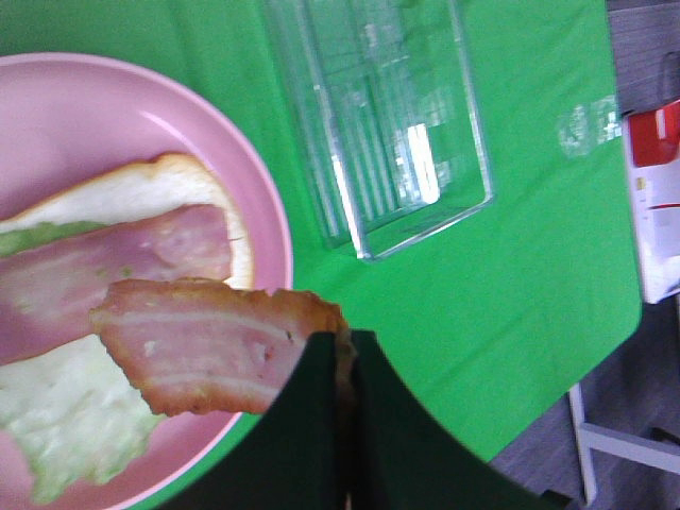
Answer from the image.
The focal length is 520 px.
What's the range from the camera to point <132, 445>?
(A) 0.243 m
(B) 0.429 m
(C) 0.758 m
(A)
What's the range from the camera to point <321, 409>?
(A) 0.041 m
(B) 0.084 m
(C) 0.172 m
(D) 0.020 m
(B)
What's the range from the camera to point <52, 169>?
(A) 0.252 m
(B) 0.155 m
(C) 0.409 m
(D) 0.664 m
(A)
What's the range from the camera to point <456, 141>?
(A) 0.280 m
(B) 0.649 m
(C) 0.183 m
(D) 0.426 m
(D)
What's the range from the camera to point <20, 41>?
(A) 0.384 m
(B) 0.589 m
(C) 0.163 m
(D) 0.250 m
(D)
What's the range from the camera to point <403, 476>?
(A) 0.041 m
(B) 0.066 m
(B)
